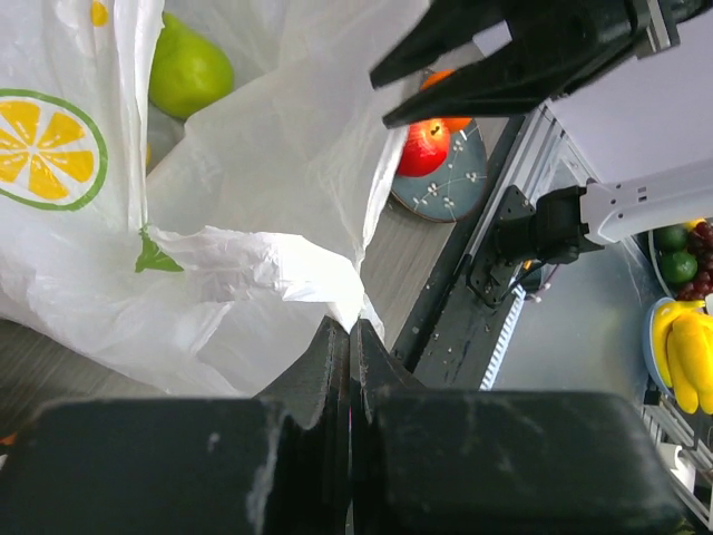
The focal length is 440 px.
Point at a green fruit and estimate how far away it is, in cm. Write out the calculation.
Pixel: (192, 71)
Endpoints: (183, 119), (201, 36)
Apparent size = √((201 − 183)² + (119 − 36)²) = 85 px
Actual size ≈ 7.1 cm
Distance from the camera = focal length × actual size ÷ apparent size = 440 × 7.1 ÷ 85 = 36.8 cm
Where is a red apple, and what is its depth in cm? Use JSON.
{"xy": [427, 147], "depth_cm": 48.4}
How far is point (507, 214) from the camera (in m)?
0.656
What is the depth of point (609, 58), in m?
0.177
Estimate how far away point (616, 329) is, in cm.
79.3
